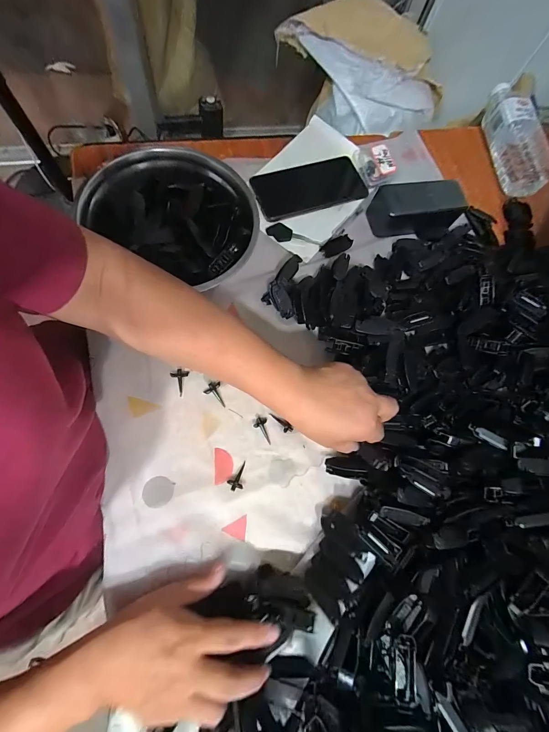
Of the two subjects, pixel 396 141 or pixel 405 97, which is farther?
pixel 405 97

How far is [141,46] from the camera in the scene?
1023 millimetres

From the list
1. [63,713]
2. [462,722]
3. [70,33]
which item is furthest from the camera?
[70,33]

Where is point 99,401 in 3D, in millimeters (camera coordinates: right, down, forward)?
(-194, 40, 348)

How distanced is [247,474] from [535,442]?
0.316 metres

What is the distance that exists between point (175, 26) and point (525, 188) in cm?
110.4

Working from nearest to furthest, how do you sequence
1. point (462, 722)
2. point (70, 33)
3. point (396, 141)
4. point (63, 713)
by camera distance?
1. point (63, 713)
2. point (462, 722)
3. point (396, 141)
4. point (70, 33)

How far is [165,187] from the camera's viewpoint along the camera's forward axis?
1.254 ft

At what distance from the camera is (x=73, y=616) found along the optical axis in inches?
14.09

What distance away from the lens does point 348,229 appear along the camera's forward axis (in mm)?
452

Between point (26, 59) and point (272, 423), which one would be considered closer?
point (272, 423)

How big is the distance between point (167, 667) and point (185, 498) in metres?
0.131

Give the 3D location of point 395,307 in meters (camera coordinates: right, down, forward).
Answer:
(0.162, -0.078, 0.419)

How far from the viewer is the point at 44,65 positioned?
46.97 inches

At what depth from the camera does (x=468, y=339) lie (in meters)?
0.402

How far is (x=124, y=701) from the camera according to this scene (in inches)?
9.53

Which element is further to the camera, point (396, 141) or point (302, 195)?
point (396, 141)

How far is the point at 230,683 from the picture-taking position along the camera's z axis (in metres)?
0.250

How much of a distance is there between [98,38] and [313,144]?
1.227 m

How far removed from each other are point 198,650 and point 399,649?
0.177 metres

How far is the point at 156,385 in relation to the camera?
362 mm

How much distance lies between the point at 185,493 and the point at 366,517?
7.53 inches

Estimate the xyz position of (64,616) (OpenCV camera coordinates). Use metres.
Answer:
(-0.238, 0.284, 0.354)
